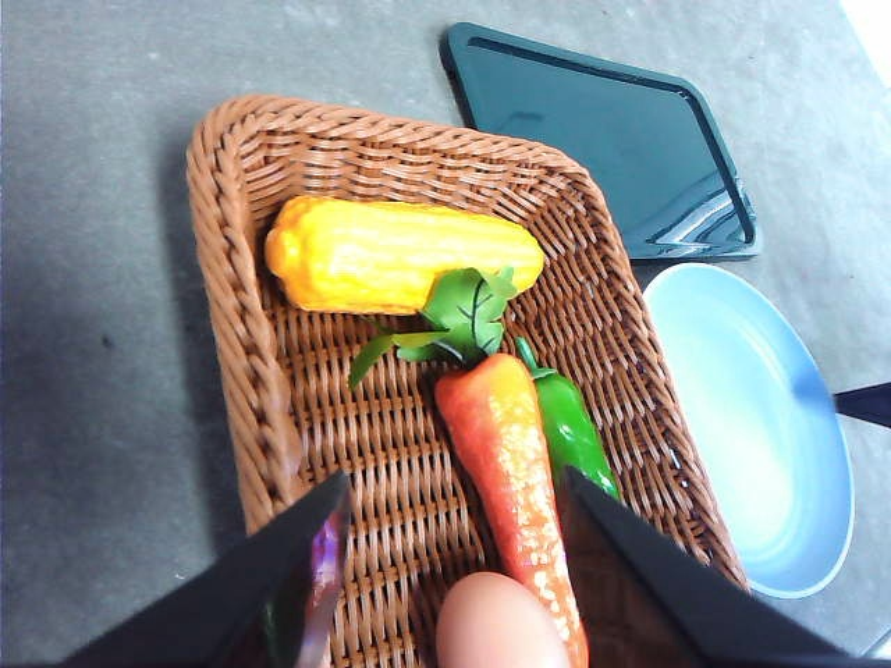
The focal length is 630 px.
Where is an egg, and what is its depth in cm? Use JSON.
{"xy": [500, 622], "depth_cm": 21.9}
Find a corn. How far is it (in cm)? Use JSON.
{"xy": [376, 253], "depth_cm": 23.5}
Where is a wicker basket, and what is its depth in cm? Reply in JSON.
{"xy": [231, 279], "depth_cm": 19.3}
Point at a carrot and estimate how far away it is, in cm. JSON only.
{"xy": [508, 466], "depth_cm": 24.9}
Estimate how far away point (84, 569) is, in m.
0.200
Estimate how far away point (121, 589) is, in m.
0.204
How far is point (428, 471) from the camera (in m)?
0.266
